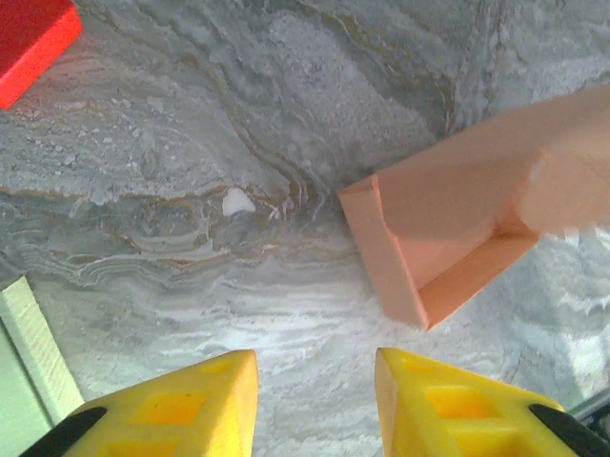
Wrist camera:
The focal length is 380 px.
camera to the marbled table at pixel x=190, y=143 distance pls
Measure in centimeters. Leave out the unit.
23.0
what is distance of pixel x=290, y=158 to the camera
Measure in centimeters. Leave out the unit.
25.9
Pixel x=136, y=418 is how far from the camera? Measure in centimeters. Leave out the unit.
6.1
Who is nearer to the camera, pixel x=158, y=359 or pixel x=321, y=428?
pixel x=158, y=359
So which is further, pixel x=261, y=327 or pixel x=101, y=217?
pixel x=261, y=327
